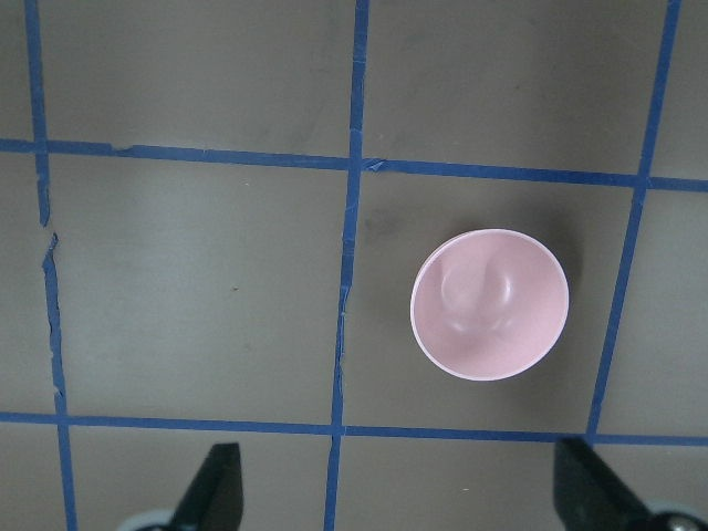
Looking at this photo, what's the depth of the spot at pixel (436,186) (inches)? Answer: Close to 16.3 in.
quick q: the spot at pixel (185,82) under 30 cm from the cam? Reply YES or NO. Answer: NO
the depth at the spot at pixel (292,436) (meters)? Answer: About 0.465 m.
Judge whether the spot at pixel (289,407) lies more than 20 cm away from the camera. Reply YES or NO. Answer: YES
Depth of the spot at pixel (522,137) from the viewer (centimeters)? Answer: Depth: 40.6 cm.
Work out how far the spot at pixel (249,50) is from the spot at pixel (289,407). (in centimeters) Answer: About 29.7 cm apart.
